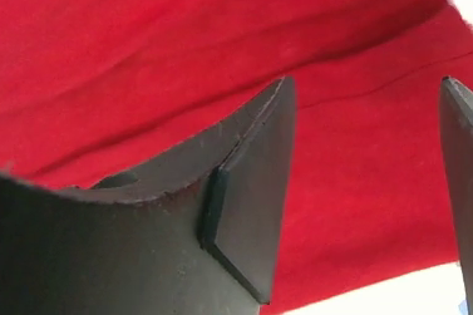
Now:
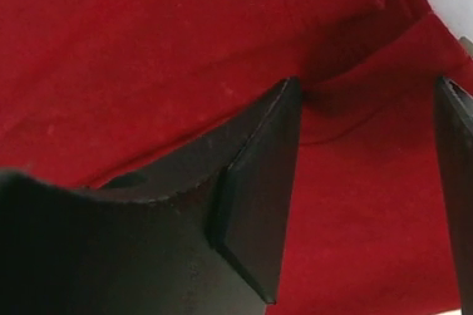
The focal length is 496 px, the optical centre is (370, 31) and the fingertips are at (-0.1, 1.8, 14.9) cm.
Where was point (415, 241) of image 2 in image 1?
[421, 196]
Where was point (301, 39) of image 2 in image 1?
[348, 11]
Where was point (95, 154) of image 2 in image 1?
[172, 96]
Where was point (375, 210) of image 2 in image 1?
[394, 163]
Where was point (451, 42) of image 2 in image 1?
[463, 30]
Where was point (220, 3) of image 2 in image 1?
out of view
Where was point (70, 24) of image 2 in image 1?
out of view
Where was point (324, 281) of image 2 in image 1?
[342, 228]
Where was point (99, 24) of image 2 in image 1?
out of view
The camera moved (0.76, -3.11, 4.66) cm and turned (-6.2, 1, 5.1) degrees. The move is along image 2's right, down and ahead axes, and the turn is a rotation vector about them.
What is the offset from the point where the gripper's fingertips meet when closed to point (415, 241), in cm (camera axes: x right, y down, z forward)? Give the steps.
Same point in image 1: (421, 196)
Lens distortion: small
With the camera's turn undone = (421, 196) rotated by (6.2, -1, -5.1) degrees = (423, 133)
Disparity in y = 133 - 241 = -108 px
Pixels from centre = 133 - 31 = 102 px
Depth = (focal length * move down - pixels from centre * move ahead) / disparity = (496 * (-3.11) - 102 * 4.66) / (-108) = (-1542.56 - 475.32) / (-108) = -2017.88 / (-108) = 18.7 cm
Right of the camera = (x - centre x) * depth / focal length = (415 - 370) * 18.7 / 496 = 1.7 cm
Down from the camera = (y - centre y) * depth / focal length = (241 - 31) * 18.7 / 496 = 7.9 cm
From the fingertips = (right, down, depth) - fingertips = (1.7, 7.9, 18.7) - (-0.1, 1.8, 14.9) = (1.8, 6.1, 3.8) cm
Between the fingers? no
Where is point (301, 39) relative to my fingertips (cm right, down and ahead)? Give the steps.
Same point in image 1: (348, 11)
Lens distortion: small
With the camera's turn undone = (348, 11) rotated by (6.2, -1, -5.1) degrees = (335, -41)
Disparity in y = -41 - 39 = -80 px
Pixels from centre = -41 - 31 = -72 px
Depth = (focal length * move down - pixels from centre * move ahead) / disparity = (496 * (-3.11) - (-72) * 4.66) / (-80) = (-1542.56 - (-335.52)) / (-80) = -1207.04 / (-80) = 15.1 cm
Right of the camera = (x - centre x) * depth / focal length = (301 - 370) * 15.1 / 496 = -2.1 cm
Down from the camera = (y - centre y) * depth / focal length = (39 - 31) * 15.1 / 496 = 0.2 cm
From the fingertips = (right, down, depth) - fingertips = (-2.1, 0.2, 15.1) - (-0.1, 1.8, 14.9) = (-2.0, -1.6, 0.2) cm
Between the fingers? maybe
